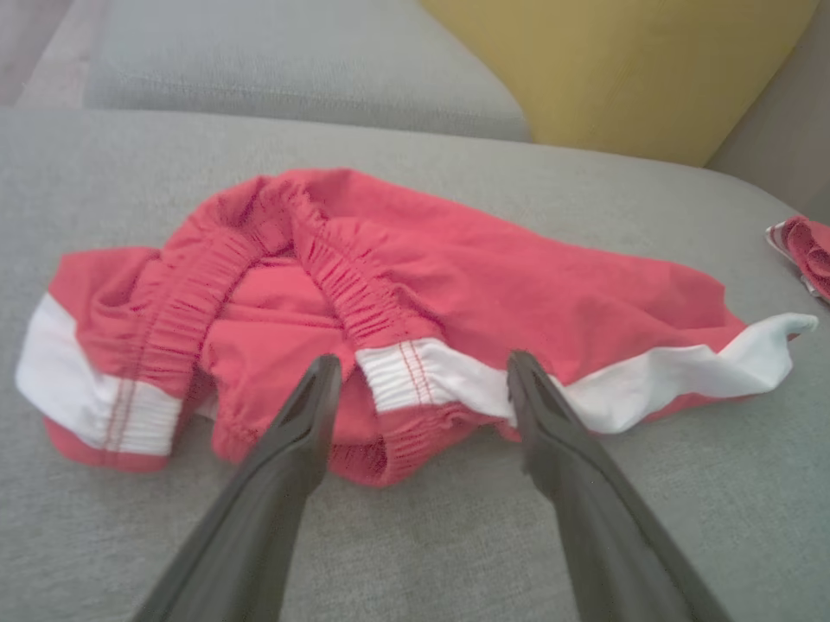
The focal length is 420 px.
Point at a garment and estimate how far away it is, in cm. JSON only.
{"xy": [323, 262], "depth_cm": 14.9}
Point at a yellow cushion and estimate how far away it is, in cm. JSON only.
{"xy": [635, 76], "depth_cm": 53.7}
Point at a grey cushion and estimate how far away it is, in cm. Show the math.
Pixel: (335, 61)
Opposite edges: (100, 41), (489, 72)
Size in the image = √((489 − 100)² + (72 − 41)²) = 390 px
True size ≈ 50.2 cm
Depth = focal length × true size / size in the image = 420 × 50.2 / 390 = 54.1 cm
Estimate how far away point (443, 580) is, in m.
0.142
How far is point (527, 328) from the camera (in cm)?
15.8
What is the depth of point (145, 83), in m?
0.409
